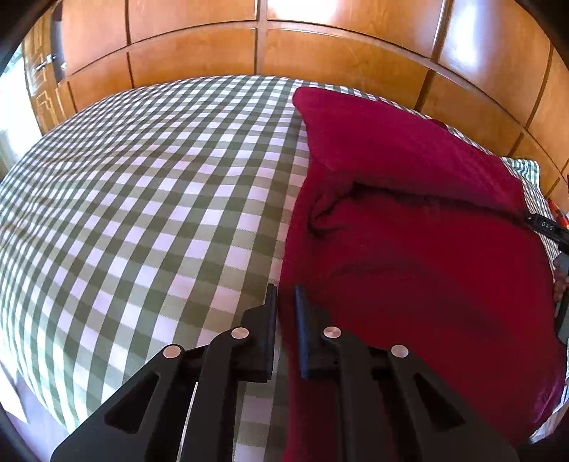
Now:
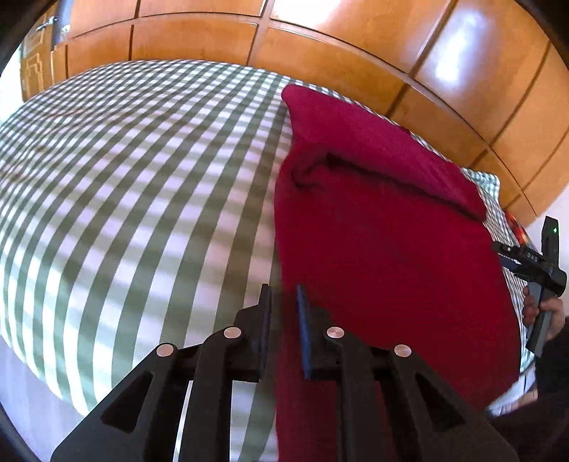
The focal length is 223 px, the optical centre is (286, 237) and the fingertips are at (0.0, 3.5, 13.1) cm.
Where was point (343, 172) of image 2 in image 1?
[372, 201]
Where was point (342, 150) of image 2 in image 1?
[371, 173]
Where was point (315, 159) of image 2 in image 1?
[337, 193]
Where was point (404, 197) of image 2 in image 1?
[444, 214]
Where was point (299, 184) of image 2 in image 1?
[317, 232]
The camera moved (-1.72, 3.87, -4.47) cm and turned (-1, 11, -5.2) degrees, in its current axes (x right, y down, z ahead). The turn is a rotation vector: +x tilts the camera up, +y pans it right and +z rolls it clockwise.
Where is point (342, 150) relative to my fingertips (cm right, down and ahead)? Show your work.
Match in image 1: (371, 173)
Lens distortion: too large to triangulate
Estimated depth: about 24.0 cm
Right of the camera: about 6.5 cm
Down from the camera: about -10.1 cm
Offset = (right, down, depth) - fingertips = (6.5, -10.1, 24.0) - (0.0, 3.5, 13.1) = (6.5, -13.6, 10.9) cm
Is that point where the fingertips would close? no
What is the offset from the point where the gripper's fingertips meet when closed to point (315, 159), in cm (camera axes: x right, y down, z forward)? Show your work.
Match in image 1: (337, 193)
Lens distortion: too large to triangulate
Estimated depth: about 21.7 cm
Right of the camera: about 3.0 cm
Down from the camera: about -8.0 cm
Offset = (right, down, depth) - fingertips = (3.0, -8.0, 21.7) - (0.0, 3.5, 13.1) = (3.0, -11.5, 8.6) cm
Is that point where the fingertips would close? no
